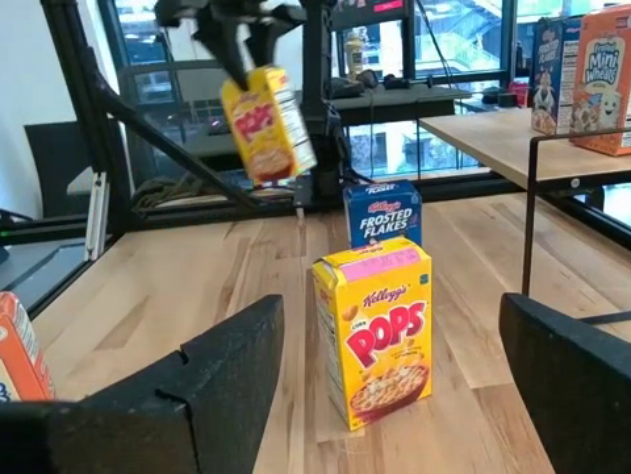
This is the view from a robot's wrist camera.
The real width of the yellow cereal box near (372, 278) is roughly 7.7 cm.
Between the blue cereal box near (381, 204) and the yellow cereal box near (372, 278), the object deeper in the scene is the blue cereal box.
